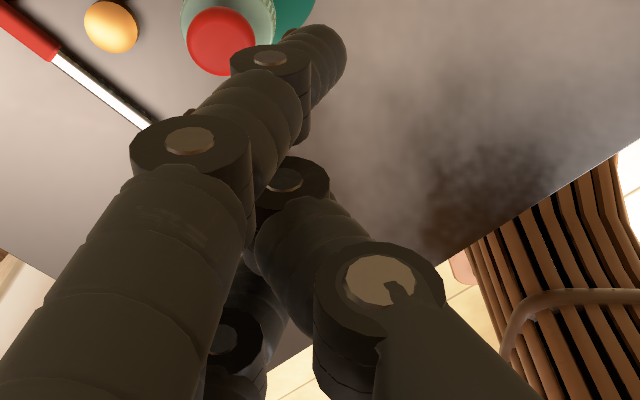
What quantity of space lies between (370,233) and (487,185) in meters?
0.123

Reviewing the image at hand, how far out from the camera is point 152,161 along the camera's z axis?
7.4 cm

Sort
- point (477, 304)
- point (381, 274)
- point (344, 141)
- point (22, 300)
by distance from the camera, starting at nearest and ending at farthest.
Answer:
point (381, 274)
point (344, 141)
point (22, 300)
point (477, 304)

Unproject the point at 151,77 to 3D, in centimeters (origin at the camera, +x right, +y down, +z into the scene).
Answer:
(-13.9, -10.1, 43.9)

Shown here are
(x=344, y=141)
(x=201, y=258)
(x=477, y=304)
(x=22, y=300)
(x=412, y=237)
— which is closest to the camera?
(x=201, y=258)

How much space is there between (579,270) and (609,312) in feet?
0.265

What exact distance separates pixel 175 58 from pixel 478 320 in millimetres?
1606

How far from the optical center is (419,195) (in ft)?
1.676

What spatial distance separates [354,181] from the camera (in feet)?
1.643

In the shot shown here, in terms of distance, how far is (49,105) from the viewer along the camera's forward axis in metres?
0.453

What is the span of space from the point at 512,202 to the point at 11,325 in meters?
1.024

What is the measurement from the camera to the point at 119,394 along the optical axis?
0.155 ft

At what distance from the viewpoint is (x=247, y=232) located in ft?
0.276

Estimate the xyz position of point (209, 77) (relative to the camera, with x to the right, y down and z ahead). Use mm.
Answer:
(-91, -101, 439)

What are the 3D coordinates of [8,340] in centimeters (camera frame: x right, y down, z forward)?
(-62.2, 28.0, 105.9)

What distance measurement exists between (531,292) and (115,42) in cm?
68.4

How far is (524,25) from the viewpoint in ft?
1.358

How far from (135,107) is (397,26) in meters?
0.226

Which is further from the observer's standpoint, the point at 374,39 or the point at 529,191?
the point at 529,191

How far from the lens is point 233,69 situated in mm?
101

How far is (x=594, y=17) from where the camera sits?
411 mm

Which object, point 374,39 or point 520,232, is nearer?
point 374,39

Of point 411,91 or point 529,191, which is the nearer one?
point 411,91
